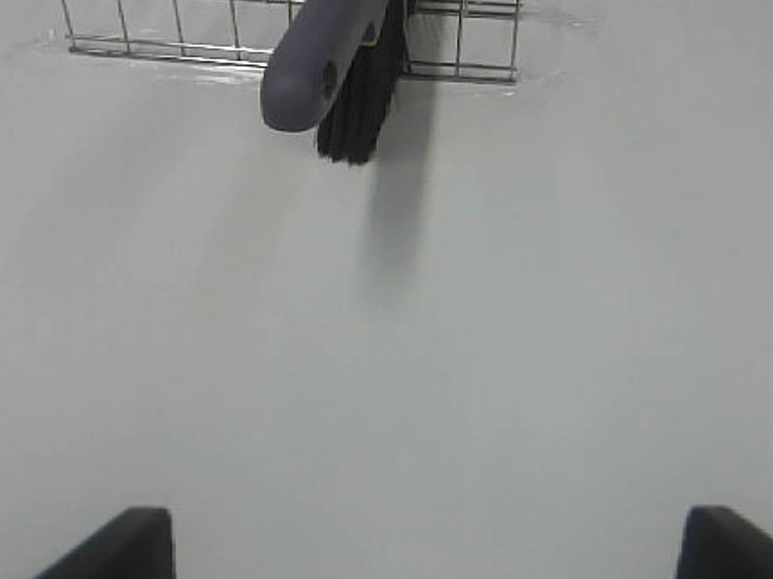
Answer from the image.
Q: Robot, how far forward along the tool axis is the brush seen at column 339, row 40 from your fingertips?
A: 311 mm more.
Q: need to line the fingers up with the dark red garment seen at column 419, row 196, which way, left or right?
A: I can't see the dark red garment here.
